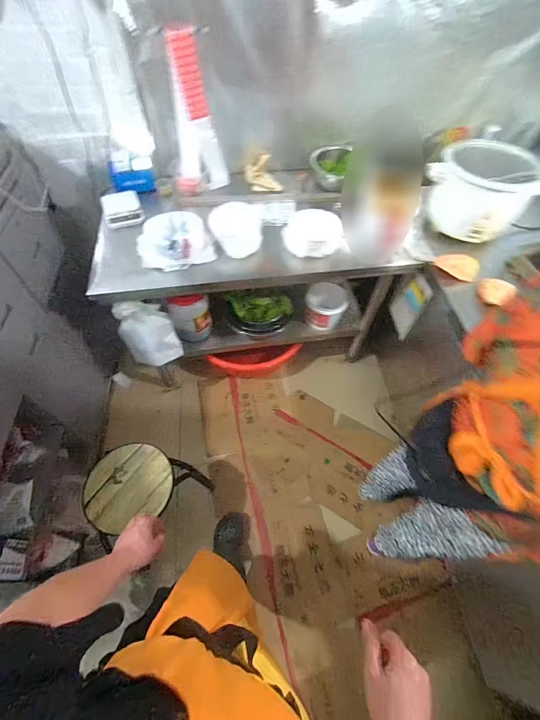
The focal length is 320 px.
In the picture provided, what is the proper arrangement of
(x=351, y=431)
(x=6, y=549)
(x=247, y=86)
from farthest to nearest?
(x=351, y=431) → (x=247, y=86) → (x=6, y=549)

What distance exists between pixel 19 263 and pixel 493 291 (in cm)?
153.0

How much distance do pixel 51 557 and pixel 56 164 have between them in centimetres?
139.2

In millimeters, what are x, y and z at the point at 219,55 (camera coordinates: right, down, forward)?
(-169, -1015, 1067)

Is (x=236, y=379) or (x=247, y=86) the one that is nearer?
(x=247, y=86)

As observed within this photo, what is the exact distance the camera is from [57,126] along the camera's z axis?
1.057 meters

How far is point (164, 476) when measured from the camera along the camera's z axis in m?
1.059

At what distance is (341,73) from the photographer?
1.138 meters

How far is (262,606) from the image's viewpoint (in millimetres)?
1139

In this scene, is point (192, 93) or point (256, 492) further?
point (256, 492)

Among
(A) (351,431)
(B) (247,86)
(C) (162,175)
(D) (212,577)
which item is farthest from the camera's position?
(A) (351,431)

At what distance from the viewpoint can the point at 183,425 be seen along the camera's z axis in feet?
5.345

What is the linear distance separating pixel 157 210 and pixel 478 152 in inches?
48.65

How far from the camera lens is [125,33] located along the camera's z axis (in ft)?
3.024

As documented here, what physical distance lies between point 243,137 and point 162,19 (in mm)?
446

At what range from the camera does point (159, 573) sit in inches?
48.41

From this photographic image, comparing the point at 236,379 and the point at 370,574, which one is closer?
the point at 370,574

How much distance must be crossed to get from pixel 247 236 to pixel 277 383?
871mm

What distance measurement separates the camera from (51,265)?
47.12 inches

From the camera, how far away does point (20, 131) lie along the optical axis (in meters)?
1.026

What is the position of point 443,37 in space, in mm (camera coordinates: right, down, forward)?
(564, -1044, 1036)

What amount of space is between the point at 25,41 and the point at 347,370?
1740 mm

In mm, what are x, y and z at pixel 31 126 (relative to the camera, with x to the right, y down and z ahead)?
(-775, -755, 1037)
